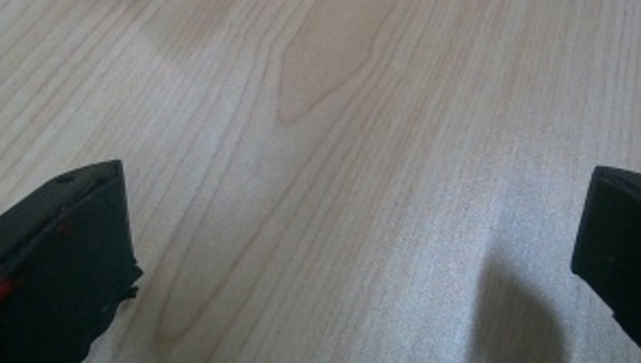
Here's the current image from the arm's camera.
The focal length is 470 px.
The depth of the spot at (519, 348) is 10 centimetres.
The z-distance from the camera to the spot at (570, 42) is 14 centimetres.
Looking through the camera, the spot at (411, 227) is about 11 centimetres away.
From the lens, the spot at (501, 20) is about 14 centimetres away.
From the viewpoint of this photo, the spot at (219, 119) is 12 centimetres away.
Along the camera's viewing axis, the spot at (525, 327) is 10 centimetres out.
Along the camera's viewing axis, the spot at (473, 197) is 12 centimetres out.
Between the spot at (411, 227) and the spot at (501, 20), the distance is 8 centimetres.
